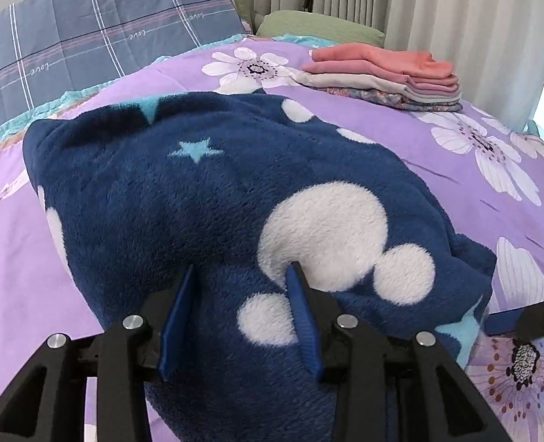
[INFO] depth reading for the dark blue fleece garment near (158, 204) (centimetres): 11.4
[INFO] sensor-to-blue plaid quilt near (49, 50) distance (centimetres): 47.9
[INFO] deeper of the green pillow near (317, 26) and the spot at pixel (308, 292): green pillow near (317, 26)
[INFO] depth at the spot at pixel (110, 292) (centimetres): 10.1
[INFO] farther target (the spot at pixel (346, 330), the spot at pixel (349, 277)): spot at pixel (349, 277)
[INFO] viewer distance to the spot at pixel (263, 246) (centimetres): 11.6
[INFO] Distance (the blue plaid quilt near (49, 50), the dark blue fleece garment near (158, 204)) (centimetres): 87.0
